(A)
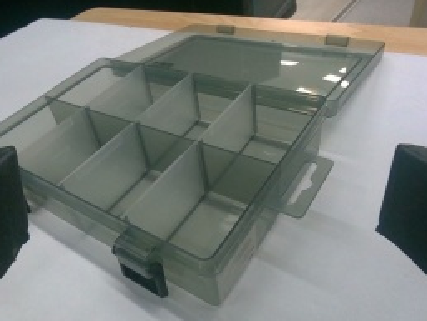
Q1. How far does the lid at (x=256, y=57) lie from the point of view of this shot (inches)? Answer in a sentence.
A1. The lid at (x=256, y=57) appears at a camera distance of 13.9 inches.

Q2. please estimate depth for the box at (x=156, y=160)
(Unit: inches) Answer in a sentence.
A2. The z-distance from the camera to the box at (x=156, y=160) is 9.3 inches.

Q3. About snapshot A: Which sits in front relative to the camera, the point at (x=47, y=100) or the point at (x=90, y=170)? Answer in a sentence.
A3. Between the point at (x=90, y=170) and the point at (x=47, y=100), the nearer to the camera turns out to be the point at (x=90, y=170).

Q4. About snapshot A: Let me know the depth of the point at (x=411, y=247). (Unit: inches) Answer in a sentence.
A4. The camera's distance to the point at (x=411, y=247) comes out to 3.1 inches.

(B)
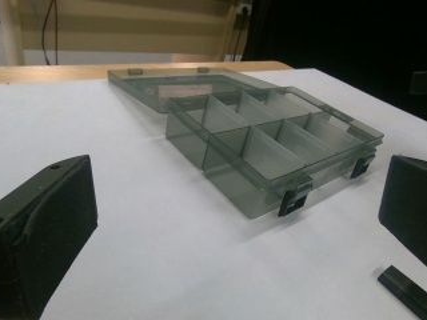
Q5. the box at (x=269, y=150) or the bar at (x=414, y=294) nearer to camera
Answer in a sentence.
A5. Checking the box at (x=269, y=150) against the bar at (x=414, y=294), the one with less depth is the bar.

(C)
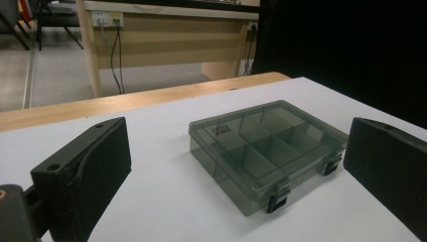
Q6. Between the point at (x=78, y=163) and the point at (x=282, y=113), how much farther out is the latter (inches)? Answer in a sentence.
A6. The extra depth of the point at (x=282, y=113) over the point at (x=78, y=163) is 12.0 inches.

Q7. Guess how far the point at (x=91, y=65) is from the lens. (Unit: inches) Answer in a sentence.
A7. The camera sees the point at (x=91, y=65) at a depth of 60.1 inches.

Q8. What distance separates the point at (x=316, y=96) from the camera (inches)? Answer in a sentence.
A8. The estimated depth of the point at (x=316, y=96) from the camera is 21.8 inches.

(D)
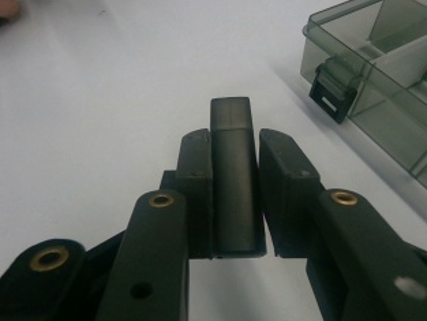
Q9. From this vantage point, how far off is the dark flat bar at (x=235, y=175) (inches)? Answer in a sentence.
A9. The range from the camera to the dark flat bar at (x=235, y=175) is 3.8 inches.

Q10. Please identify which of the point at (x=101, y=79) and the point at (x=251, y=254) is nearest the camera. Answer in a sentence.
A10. Between the point at (x=101, y=79) and the point at (x=251, y=254), the lens is nearest to the point at (x=251, y=254).

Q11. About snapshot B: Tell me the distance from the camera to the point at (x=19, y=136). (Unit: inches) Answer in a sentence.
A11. The depth of the point at (x=19, y=136) is 9.4 inches.

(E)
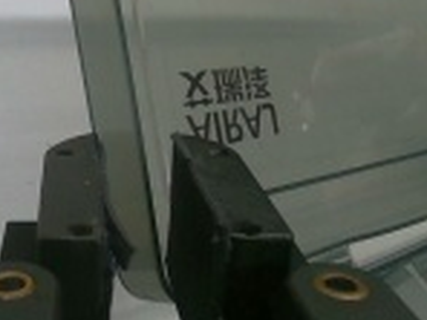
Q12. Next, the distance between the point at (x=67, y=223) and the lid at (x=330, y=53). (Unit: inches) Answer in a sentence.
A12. Measured point to point, the point at (x=67, y=223) and the lid at (x=330, y=53) are 4.6 inches apart.

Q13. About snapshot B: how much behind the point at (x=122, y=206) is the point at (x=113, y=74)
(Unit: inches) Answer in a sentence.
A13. The range offset of the point at (x=113, y=74) beyond the point at (x=122, y=206) is 6.2 inches.

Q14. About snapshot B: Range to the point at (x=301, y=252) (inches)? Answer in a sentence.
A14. As far as I can tell, the point at (x=301, y=252) is 8.2 inches from the camera.

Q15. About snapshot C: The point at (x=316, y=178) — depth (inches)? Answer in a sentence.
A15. The point at (x=316, y=178) lies at roughly 11.9 inches from the camera.

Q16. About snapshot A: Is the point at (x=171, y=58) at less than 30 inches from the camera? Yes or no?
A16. yes

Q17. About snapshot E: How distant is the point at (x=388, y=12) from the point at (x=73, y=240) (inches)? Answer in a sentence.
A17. distance from the point at (x=73, y=240) to the point at (x=388, y=12) is roughly 5.9 inches

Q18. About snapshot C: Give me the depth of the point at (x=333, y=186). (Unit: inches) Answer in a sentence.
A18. The range from the camera to the point at (x=333, y=186) is 11.5 inches.

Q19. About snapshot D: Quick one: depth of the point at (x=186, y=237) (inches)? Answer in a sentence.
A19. The point at (x=186, y=237) is at a depth of 2.5 inches.

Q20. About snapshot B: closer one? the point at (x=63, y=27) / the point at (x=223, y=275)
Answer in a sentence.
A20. Measured from the camera, the closer of the point at (x=63, y=27) and the point at (x=223, y=275) is the point at (x=223, y=275).

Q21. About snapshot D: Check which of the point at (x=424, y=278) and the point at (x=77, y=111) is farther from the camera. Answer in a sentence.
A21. Of the point at (x=424, y=278) and the point at (x=77, y=111), the one farther from the camera is the point at (x=77, y=111).

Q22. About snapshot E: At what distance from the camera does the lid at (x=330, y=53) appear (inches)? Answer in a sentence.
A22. Looking through the camera, the lid at (x=330, y=53) is about 7.1 inches away.

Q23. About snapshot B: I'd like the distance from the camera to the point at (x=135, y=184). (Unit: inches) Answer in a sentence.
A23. In camera coordinates, the point at (x=135, y=184) has a depth of 8.8 inches.

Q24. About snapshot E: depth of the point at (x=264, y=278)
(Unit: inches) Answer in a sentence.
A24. The camera sees the point at (x=264, y=278) at a depth of 3.1 inches.

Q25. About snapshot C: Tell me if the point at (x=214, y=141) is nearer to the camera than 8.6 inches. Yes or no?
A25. no

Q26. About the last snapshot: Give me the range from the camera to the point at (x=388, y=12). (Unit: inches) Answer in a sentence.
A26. Looking through the camera, the point at (x=388, y=12) is about 7.9 inches away.

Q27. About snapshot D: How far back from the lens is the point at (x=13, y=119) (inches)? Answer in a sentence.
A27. The z-distance from the camera to the point at (x=13, y=119) is 7.9 inches.

